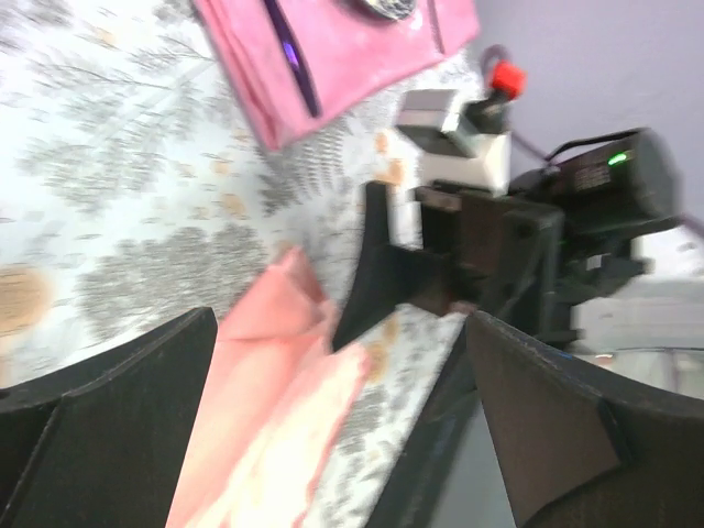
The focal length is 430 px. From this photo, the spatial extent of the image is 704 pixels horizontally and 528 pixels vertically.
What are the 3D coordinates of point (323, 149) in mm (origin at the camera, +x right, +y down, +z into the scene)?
(-17, -106, 383)

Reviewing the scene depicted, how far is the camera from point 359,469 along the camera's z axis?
0.409 meters

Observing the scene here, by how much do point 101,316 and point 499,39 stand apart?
0.692 m

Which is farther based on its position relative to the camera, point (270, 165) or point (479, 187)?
point (270, 165)

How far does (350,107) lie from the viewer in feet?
1.354

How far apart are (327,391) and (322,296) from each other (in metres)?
0.081

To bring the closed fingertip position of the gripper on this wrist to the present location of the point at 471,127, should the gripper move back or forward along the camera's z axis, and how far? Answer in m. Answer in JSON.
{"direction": "forward", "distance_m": 0.088}

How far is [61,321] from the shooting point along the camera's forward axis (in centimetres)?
21.9

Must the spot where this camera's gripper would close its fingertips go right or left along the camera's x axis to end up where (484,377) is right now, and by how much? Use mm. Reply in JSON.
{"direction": "right", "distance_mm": 45}

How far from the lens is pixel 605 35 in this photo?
0.603 metres

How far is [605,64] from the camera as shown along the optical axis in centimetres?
62.2

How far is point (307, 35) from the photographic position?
362 millimetres

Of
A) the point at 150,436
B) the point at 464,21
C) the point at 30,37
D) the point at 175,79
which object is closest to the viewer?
the point at 150,436

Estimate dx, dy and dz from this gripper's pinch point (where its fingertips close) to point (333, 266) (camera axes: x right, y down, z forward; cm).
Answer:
(-0.7, -1.9, 23.9)

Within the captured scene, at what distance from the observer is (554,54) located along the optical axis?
2.119 feet

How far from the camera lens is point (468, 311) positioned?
0.995 ft

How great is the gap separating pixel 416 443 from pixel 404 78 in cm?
42.0

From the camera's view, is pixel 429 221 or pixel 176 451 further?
pixel 429 221

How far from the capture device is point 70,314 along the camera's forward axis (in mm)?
222

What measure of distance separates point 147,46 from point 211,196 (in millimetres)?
96

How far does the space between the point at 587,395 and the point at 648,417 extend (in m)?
0.016

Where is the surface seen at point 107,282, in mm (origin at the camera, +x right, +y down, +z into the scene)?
(-131, 8, 237)

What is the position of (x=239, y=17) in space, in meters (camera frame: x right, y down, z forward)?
(-0.074, -0.179, 0.304)

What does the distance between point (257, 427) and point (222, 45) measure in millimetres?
268

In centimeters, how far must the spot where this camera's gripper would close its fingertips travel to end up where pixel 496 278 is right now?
12.0

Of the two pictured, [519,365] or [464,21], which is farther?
[464,21]

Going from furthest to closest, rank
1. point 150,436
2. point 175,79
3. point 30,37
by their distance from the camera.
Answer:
point 175,79 → point 30,37 → point 150,436
